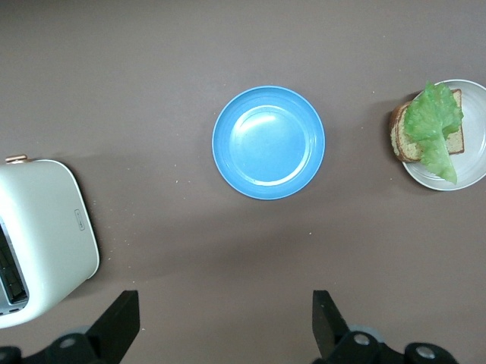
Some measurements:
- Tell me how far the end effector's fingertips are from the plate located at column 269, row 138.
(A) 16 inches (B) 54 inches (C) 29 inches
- (A) 16 inches
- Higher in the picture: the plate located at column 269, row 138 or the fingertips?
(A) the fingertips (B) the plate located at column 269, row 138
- (B) the plate located at column 269, row 138
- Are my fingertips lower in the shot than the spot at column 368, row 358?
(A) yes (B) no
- (B) no
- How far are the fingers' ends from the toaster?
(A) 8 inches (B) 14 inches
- (B) 14 inches
